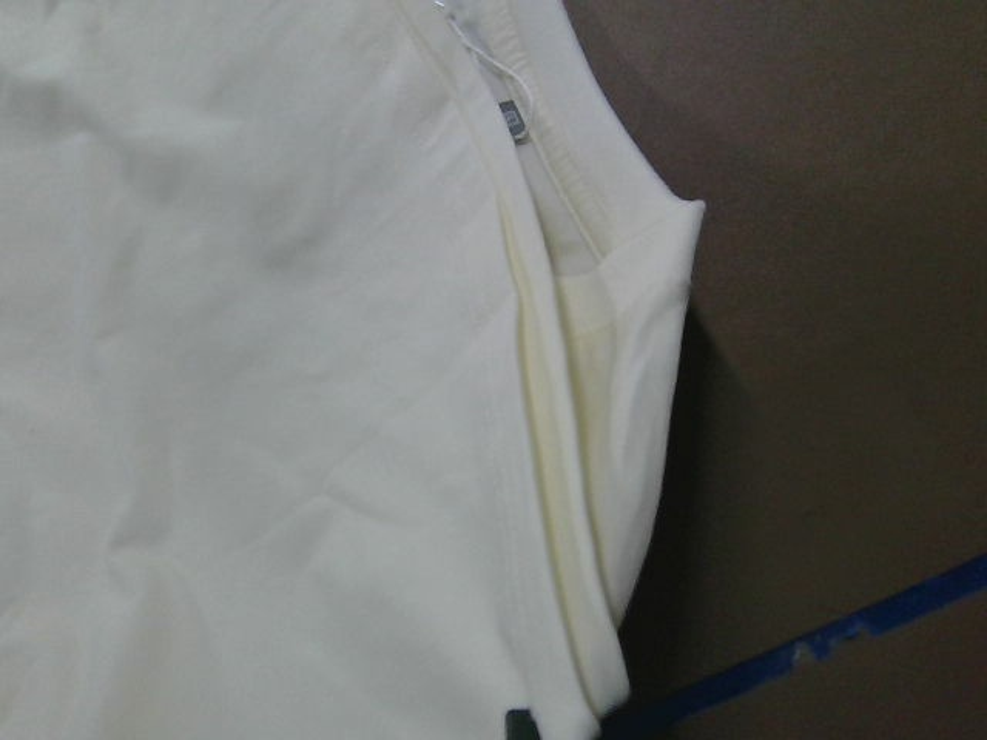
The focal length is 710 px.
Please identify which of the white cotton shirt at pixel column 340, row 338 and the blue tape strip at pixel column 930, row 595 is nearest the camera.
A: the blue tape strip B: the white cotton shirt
A
